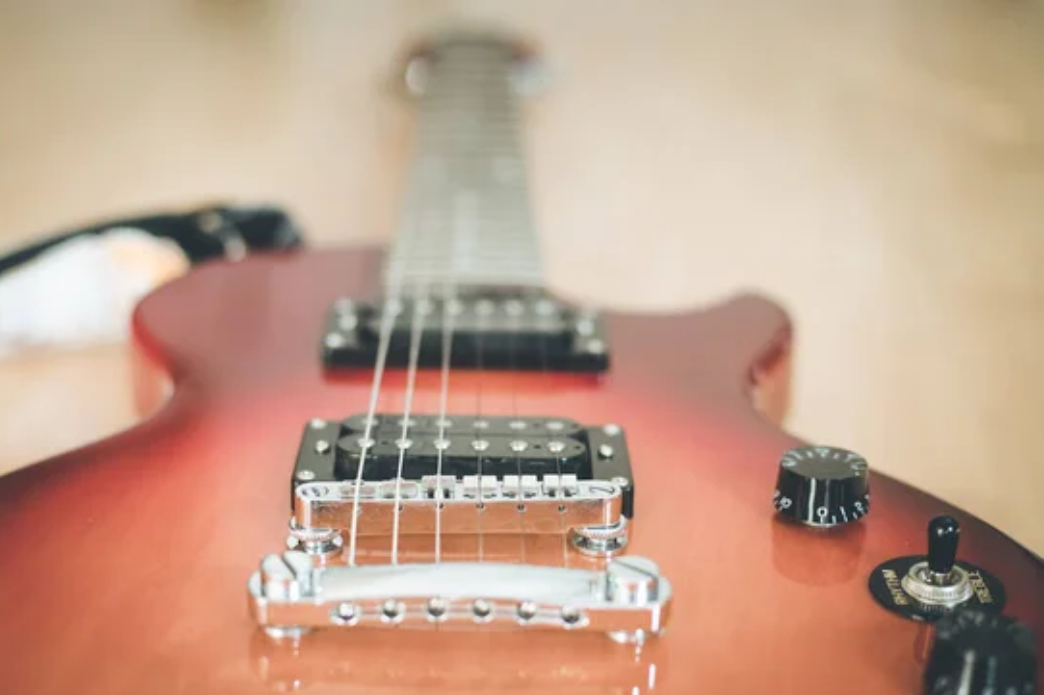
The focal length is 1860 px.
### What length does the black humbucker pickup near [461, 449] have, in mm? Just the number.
89

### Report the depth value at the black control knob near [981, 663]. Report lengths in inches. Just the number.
16.5

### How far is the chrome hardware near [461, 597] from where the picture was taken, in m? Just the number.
0.446

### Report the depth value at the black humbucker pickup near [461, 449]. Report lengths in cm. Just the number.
50.6

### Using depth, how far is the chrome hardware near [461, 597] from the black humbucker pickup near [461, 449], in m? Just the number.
0.068

